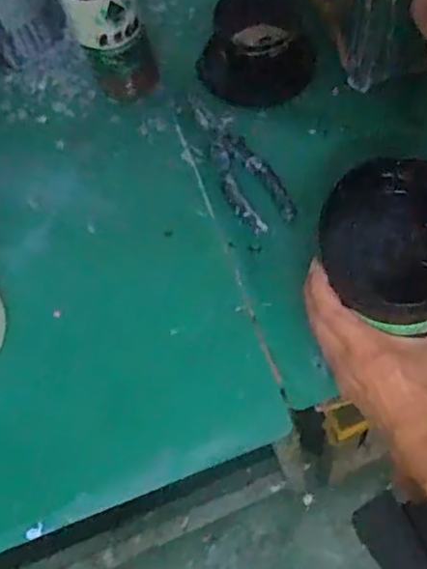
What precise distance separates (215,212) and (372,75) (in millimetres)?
229

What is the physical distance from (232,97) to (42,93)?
19.7 cm

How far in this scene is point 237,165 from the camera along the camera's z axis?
22.80 inches

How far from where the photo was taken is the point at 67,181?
0.60m

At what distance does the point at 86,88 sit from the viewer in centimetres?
64.6

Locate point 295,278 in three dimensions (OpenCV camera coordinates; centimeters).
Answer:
(7.6, -0.5, 52.2)

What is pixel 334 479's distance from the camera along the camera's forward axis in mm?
1155

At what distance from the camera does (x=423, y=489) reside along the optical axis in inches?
14.77

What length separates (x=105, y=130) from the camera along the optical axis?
620mm

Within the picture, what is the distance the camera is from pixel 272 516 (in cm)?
116.6

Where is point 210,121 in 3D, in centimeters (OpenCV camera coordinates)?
(0.0, -16.8, 61.8)

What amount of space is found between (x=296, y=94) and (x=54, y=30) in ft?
0.85

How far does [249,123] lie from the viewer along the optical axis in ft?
2.04

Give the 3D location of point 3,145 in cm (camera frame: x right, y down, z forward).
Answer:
(-20.5, -13.8, 63.0)

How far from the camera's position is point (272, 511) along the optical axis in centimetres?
116.6
